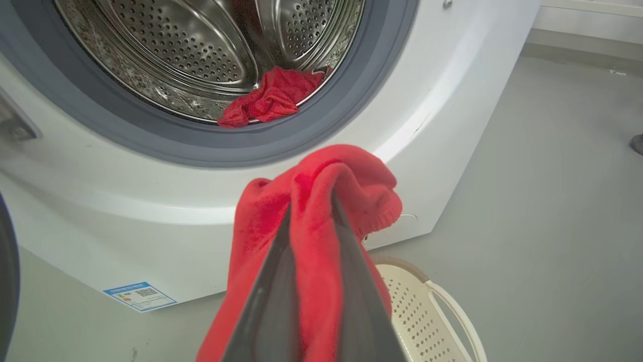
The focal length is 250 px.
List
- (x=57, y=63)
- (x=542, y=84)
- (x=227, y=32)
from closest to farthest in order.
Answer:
(x=57, y=63), (x=227, y=32), (x=542, y=84)

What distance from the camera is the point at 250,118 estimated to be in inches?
14.03

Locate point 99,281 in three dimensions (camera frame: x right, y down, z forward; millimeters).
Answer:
(-325, 160, 351)

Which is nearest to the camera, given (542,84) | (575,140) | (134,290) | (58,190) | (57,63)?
(57,63)

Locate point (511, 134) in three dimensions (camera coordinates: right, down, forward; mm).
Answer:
(633, -131, 792)

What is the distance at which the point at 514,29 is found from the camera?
0.787ft

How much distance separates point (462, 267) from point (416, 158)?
0.312 metres

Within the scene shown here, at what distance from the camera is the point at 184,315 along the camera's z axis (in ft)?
1.545

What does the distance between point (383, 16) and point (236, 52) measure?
1.455 ft

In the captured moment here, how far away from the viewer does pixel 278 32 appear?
1.852 ft

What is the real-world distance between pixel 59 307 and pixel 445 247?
839mm

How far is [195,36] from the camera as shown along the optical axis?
52.8 centimetres

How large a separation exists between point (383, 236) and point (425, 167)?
17.2 centimetres

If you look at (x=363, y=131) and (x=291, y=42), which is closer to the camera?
(x=363, y=131)

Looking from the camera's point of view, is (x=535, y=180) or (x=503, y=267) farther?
(x=535, y=180)

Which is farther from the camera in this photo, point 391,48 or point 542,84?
point 542,84

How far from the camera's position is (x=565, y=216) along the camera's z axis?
0.558 meters

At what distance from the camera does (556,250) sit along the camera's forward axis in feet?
1.647

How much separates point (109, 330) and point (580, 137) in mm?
1370

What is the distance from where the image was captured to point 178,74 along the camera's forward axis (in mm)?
557

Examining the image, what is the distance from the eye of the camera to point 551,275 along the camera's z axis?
1.530 ft

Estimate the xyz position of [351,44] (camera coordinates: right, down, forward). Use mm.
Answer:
(40, -159, 300)

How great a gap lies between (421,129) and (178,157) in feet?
0.933
